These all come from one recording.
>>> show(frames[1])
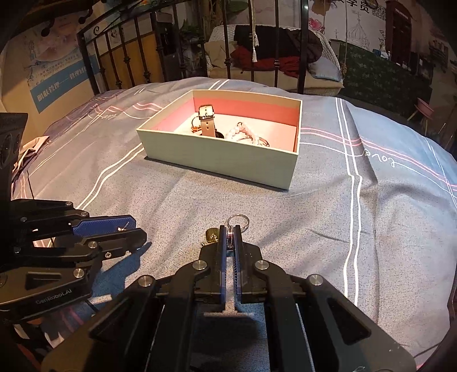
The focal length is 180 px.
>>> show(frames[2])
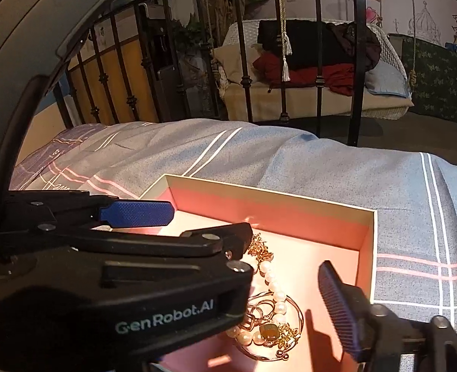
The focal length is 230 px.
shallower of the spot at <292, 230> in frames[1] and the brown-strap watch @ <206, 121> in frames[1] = the spot at <292, 230> in frames[1]
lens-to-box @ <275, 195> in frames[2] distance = 7.1 in
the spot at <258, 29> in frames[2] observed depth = 47.7 in
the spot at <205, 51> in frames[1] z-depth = 43.8 in
